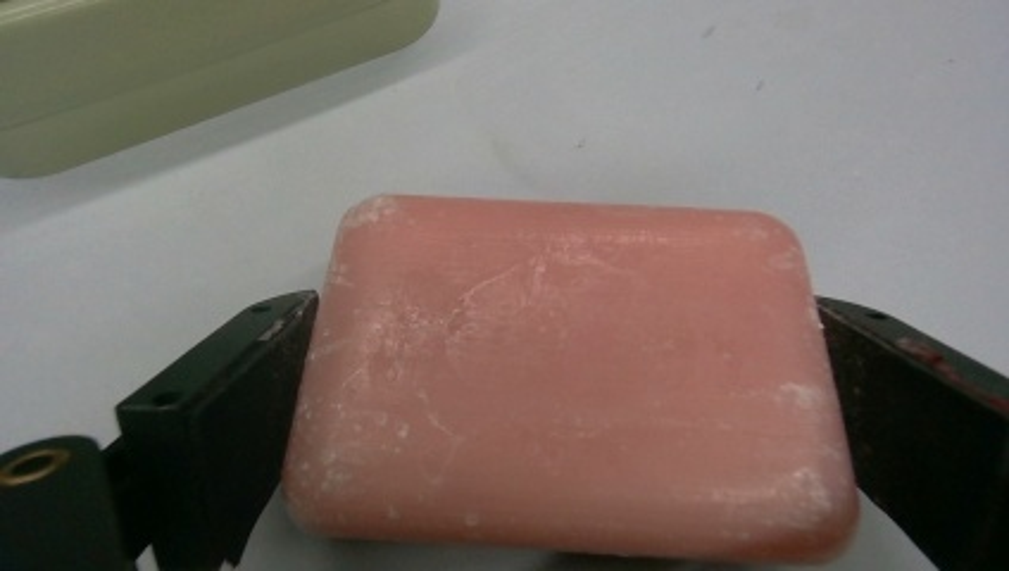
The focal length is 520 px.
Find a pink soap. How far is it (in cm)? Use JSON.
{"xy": [569, 398], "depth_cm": 6.7}
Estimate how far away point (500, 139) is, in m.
0.12
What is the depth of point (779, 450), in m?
0.07
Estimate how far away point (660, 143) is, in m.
0.12
